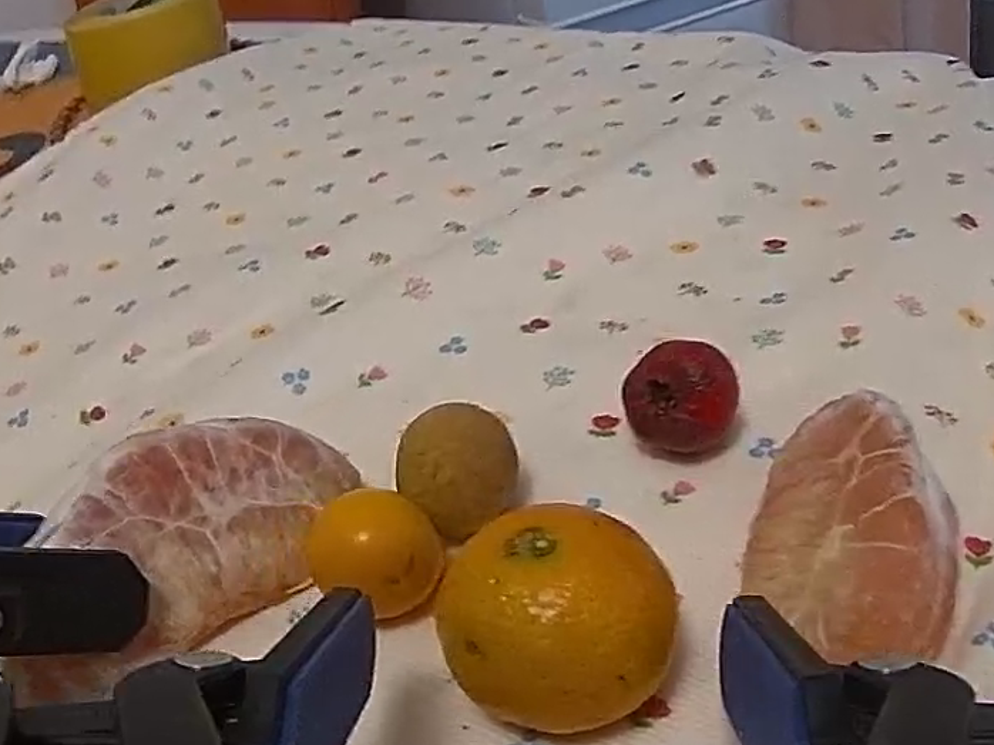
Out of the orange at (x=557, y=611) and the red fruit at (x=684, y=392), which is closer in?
the orange

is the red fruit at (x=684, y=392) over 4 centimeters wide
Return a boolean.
false

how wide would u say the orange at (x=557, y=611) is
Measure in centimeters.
3.9 centimeters

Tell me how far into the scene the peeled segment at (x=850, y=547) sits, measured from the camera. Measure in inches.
6.9 inches

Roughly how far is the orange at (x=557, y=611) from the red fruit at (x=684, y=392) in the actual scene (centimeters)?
7.2 centimeters

